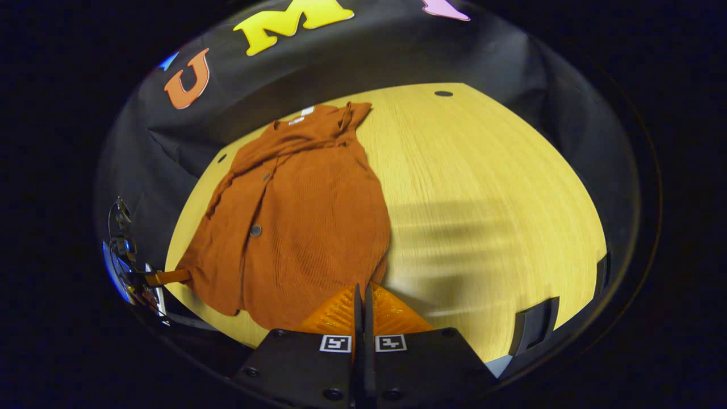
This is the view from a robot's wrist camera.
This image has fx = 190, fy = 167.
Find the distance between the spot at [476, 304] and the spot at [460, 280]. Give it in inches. 1.3 in.
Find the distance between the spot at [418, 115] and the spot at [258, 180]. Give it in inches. 14.4 in.
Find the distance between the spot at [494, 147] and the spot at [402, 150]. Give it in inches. 6.3 in.
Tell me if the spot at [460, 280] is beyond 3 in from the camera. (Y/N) Y.
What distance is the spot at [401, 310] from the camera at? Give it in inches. 3.9 in.
